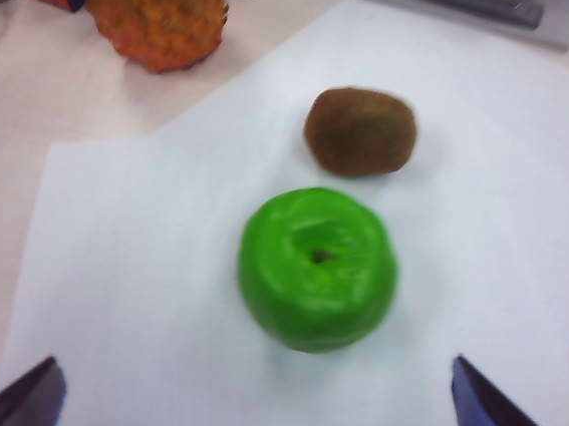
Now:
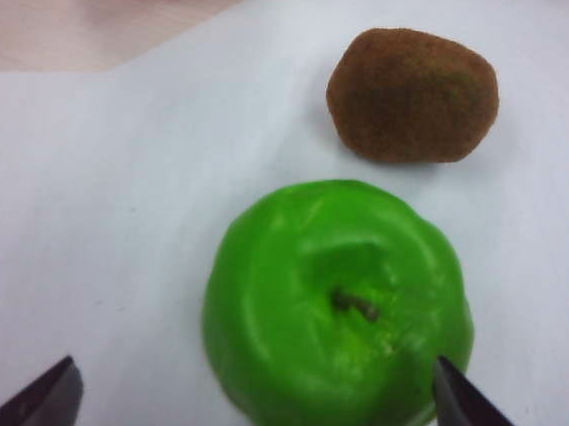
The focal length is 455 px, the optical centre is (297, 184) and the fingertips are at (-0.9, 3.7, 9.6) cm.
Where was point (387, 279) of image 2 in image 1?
[341, 240]
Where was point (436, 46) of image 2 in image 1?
[368, 98]
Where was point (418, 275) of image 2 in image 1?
[359, 236]
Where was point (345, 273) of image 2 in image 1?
[317, 240]
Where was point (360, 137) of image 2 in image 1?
[329, 161]
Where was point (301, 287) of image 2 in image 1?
[292, 248]
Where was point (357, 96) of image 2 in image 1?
[322, 135]
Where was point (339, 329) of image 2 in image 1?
[315, 268]
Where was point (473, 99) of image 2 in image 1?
[396, 130]
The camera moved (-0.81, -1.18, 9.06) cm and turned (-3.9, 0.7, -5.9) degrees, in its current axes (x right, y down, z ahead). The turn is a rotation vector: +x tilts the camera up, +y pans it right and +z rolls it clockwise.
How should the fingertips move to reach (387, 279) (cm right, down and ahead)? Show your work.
Match in image 1: (341, 240)
Lens distortion: small
Without the rotation = (341, 240) rotated by (3.9, -0.7, 5.9) degrees = (331, 213)
Shift in y = 213 - 279 = -66 px
Pixels from centre = 213 - 184 = 29 px
Depth = (focal length * move down - pixels from centre * move ahead) / shift = (455 * (-1.18) - 29 * 9.06) / (-66) = (-536.9 - 262.74) / (-66) = -799.64 / (-66) = 12.1 cm
Right of the camera = (x - centre x) * depth / focal length = (387 - 297) * 12.1 / 455 = 2.4 cm
Down from the camera = (y - centre y) * depth / focal length = (279 - 184) * 12.1 / 455 = 2.5 cm
Offset = (right, down, depth) - fingertips = (2.4, 2.5, 12.1) - (-0.9, 3.7, 9.6) = (3.3, -1.2, 2.5) cm
Is that point where the fingertips would close? no
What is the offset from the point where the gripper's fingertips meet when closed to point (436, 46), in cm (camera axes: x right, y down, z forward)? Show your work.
Match in image 1: (368, 98)
Lens distortion: small
Without the rotation = (368, 98) rotated by (3.9, -0.7, 5.9) degrees = (374, 73)
Shift in x = 374 - 436 = -62 px
Pixels from centre = 374 - 297 = 77 px
Depth = (focal length * move right - pixels from centre * move ahead) / shift = (455 * (-0.81) - 77 * 9.06) / (-62) = (-368.55 - 697.62) / (-62) = -1066.17 / (-62) = 17.2 cm
Right of the camera = (x - centre x) * depth / focal length = (436 - 297) * 17.2 / 455 = 5.3 cm
Down from the camera = (y - centre y) * depth / focal length = (46 - 184) * 17.2 / 455 = -5.2 cm
Offset = (right, down, depth) - fingertips = (5.3, -5.2, 17.2) - (-0.9, 3.7, 9.6) = (6.2, -8.9, 7.6) cm
Is that point where the fingertips would close? no
